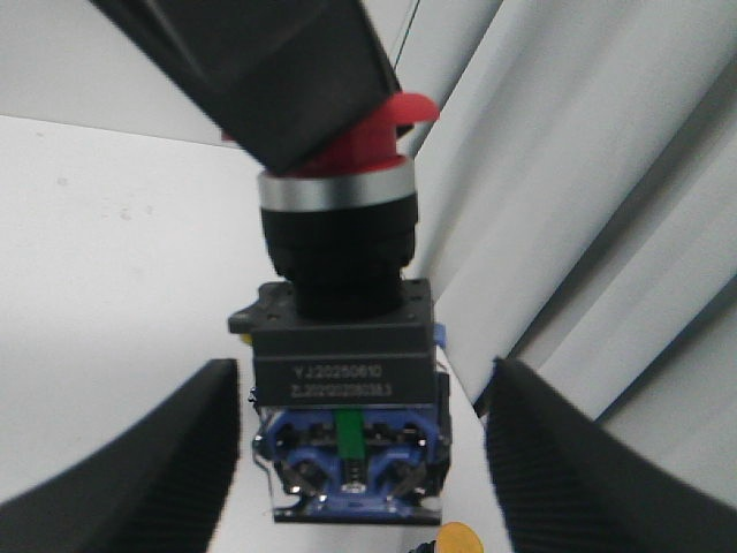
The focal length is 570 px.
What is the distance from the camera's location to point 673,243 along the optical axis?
1.333ft

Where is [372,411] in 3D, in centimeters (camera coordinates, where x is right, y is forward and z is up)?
(0.1, 10.5, -2.7)

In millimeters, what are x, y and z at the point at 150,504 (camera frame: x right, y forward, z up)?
(-25, 66, -28)

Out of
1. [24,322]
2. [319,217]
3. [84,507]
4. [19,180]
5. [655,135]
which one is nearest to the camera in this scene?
[84,507]

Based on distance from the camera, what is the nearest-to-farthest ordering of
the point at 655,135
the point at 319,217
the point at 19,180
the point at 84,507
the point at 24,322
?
the point at 84,507 < the point at 319,217 < the point at 655,135 < the point at 24,322 < the point at 19,180

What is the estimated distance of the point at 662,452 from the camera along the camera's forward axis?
1.413 feet

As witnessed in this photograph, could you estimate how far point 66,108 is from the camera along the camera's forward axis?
2.252 feet

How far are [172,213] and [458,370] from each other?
0.381m

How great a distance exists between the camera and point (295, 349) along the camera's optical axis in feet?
0.341

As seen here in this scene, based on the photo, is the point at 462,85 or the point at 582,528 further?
the point at 462,85

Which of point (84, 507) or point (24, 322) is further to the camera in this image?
point (24, 322)

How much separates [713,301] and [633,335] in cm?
6.0

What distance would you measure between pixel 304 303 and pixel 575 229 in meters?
0.436

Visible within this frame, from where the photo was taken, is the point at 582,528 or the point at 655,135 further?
the point at 655,135

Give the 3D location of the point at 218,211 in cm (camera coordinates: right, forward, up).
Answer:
(-18.1, 70.0, 6.4)

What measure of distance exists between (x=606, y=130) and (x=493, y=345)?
0.805 ft

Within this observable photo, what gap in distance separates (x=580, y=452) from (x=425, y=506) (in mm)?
41

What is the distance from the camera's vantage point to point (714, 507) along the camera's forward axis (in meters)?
0.067

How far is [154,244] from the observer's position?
24.42 inches

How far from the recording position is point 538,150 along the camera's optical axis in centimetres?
54.5

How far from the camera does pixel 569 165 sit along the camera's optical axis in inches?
19.59

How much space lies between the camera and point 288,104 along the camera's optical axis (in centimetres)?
7.4

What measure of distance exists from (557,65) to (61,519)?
55.9 centimetres
